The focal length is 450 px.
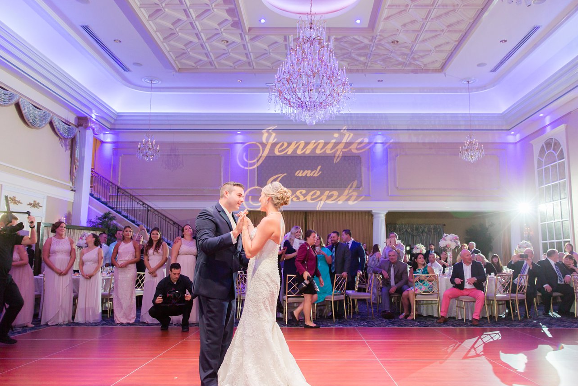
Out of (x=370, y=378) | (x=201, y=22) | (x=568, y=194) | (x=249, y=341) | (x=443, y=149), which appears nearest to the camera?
(x=249, y=341)

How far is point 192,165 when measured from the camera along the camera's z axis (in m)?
13.0

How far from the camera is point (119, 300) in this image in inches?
259

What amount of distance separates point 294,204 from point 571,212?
6.88 metres

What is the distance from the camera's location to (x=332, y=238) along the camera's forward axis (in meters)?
8.22

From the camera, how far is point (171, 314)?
19.8 ft

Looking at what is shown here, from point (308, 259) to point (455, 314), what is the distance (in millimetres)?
2788

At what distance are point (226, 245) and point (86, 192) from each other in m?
9.71

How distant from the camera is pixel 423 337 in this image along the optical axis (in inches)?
212

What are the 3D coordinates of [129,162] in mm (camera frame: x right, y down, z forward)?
(-4534, -880, 13018)

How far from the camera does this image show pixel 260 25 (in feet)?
27.7

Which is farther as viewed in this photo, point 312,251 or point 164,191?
point 164,191

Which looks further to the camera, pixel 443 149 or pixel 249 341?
pixel 443 149

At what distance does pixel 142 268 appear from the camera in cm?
877

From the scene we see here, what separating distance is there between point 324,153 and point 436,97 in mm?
3419

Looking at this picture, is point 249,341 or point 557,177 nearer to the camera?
point 249,341

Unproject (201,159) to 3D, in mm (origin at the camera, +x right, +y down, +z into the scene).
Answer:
(-2498, -962, 13003)

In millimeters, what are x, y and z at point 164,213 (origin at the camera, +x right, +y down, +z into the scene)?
(-3523, 586, 12889)

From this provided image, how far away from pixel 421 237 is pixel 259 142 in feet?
23.1

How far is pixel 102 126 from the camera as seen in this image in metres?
12.3

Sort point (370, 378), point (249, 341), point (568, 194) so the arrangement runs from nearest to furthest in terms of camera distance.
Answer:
1. point (249, 341)
2. point (370, 378)
3. point (568, 194)

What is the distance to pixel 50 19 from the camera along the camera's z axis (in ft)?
26.4

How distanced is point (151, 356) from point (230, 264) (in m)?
2.02
